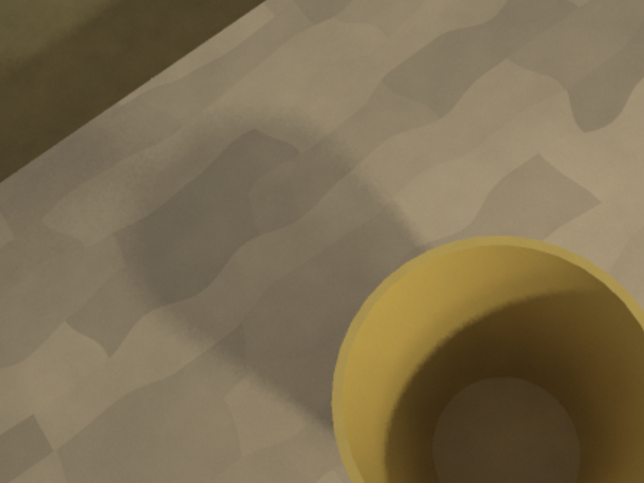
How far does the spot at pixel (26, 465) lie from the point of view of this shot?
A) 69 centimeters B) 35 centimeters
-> B
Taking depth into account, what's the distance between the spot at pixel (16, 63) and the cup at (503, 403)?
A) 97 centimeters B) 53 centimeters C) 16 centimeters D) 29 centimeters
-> B
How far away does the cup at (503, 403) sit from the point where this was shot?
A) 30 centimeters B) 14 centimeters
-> A
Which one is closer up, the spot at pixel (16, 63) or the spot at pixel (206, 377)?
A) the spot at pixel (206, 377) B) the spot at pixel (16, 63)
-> A
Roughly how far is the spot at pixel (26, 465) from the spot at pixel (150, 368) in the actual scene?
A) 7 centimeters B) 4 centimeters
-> A
